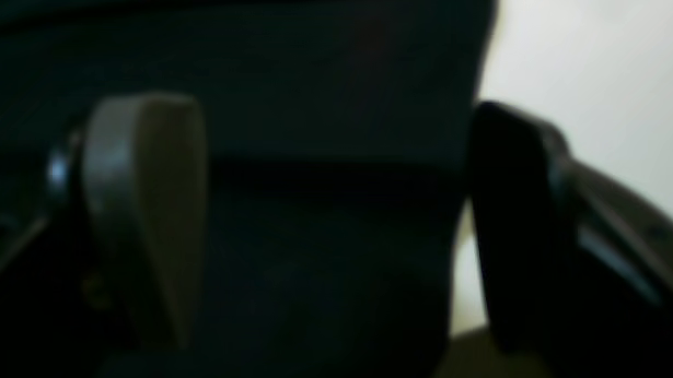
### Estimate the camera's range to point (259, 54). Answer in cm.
18.8

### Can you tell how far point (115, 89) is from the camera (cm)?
17.7

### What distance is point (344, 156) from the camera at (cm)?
18.4

